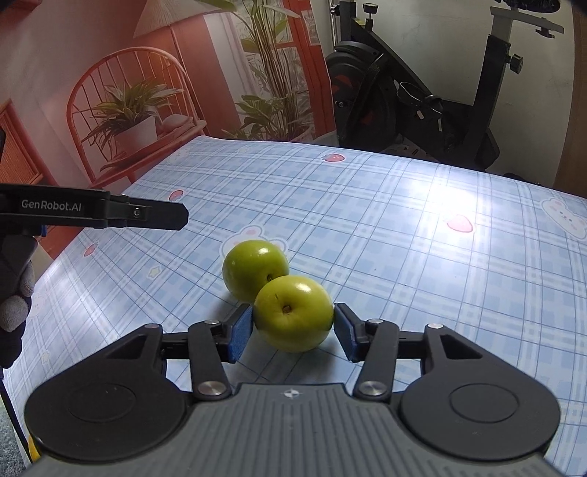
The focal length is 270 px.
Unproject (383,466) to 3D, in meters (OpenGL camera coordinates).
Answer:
(0.016, -0.039, -0.034)

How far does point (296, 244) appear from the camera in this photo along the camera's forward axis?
236 mm

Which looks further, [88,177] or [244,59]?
[244,59]

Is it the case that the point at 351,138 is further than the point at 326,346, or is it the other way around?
the point at 351,138

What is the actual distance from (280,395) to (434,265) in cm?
17.1

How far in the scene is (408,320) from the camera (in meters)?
0.161

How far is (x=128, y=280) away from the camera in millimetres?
257

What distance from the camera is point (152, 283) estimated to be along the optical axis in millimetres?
246

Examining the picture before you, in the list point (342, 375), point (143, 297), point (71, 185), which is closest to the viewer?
point (342, 375)

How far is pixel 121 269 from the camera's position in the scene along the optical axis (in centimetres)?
27.5

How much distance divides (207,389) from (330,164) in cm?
30.1

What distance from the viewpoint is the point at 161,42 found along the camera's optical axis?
0.576 metres

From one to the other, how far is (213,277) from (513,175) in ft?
3.569

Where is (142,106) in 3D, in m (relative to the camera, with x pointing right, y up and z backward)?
(-0.448, 0.411, -0.662)

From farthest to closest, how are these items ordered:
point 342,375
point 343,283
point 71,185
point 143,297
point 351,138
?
point 351,138 → point 71,185 → point 143,297 → point 343,283 → point 342,375

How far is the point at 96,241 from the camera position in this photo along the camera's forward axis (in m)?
0.340

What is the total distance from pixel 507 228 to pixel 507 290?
0.225ft

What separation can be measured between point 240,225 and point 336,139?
0.959 metres

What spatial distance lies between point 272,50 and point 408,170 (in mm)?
767

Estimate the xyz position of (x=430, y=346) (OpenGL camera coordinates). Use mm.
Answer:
(42, -31, -71)

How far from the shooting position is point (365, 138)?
3.475 ft

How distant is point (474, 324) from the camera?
14.3 cm

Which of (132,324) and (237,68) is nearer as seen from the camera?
(132,324)
